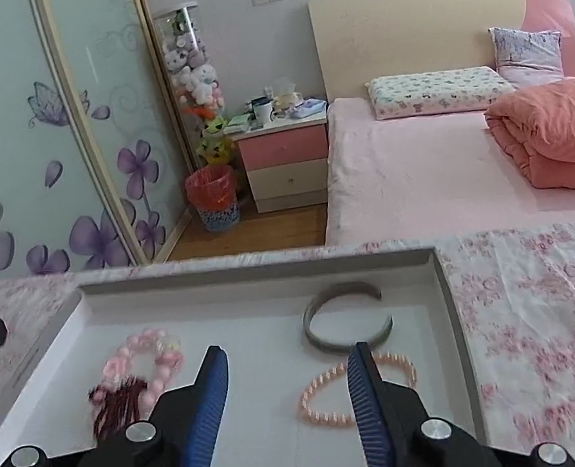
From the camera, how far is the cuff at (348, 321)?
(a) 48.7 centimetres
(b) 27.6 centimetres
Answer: b
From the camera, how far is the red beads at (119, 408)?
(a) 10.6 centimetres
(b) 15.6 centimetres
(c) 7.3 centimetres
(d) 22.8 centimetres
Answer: d
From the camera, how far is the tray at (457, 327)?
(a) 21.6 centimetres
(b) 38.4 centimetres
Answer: a
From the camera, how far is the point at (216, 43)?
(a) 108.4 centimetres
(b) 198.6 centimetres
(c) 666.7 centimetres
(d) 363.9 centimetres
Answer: b
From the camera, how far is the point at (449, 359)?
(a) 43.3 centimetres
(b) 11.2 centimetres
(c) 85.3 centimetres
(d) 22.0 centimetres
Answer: d
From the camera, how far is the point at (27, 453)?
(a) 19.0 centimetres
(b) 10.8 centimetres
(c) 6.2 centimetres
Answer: c
